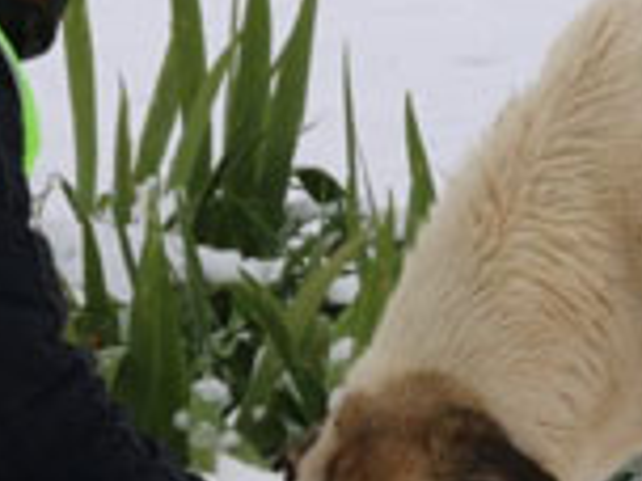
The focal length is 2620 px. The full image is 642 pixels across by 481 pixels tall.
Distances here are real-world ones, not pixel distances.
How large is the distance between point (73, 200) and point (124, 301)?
0.26 metres

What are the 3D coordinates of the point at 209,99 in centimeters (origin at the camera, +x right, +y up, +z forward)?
(-26, 33, 610)

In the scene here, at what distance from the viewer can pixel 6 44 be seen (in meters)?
3.37

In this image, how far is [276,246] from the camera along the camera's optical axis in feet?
20.8

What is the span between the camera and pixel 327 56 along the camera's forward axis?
902 cm

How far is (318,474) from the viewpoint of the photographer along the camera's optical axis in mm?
4195

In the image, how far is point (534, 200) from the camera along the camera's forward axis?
14.2ft

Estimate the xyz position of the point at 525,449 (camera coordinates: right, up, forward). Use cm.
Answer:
(33, -34, 421)

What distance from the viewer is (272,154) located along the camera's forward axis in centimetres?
631

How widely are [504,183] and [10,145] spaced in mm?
1286

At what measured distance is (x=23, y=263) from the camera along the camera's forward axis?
126 inches

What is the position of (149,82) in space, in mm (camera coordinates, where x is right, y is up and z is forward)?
(-580, 537, 8907)

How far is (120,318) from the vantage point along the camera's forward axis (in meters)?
5.84

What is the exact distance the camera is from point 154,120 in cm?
626
